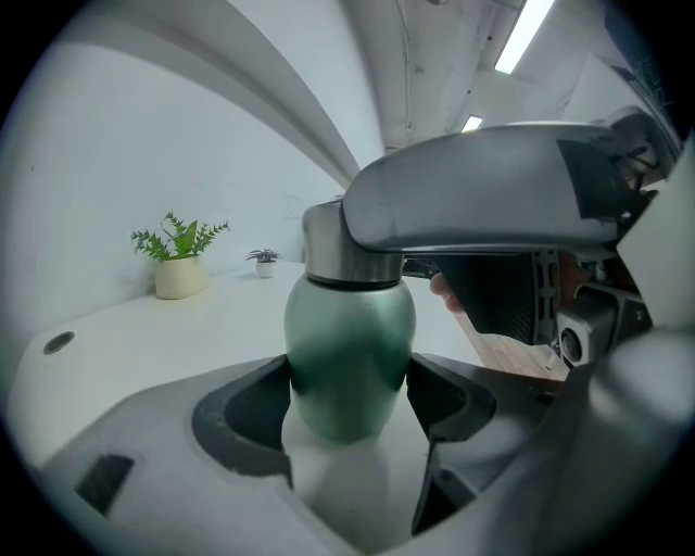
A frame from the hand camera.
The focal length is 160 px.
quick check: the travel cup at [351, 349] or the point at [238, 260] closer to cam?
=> The travel cup at [351, 349].
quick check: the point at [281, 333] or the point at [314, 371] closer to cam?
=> The point at [314, 371].
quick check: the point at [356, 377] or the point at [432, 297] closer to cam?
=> The point at [356, 377].
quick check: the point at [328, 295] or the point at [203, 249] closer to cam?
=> The point at [328, 295].
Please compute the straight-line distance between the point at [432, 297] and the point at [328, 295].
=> Around 36.6 cm.
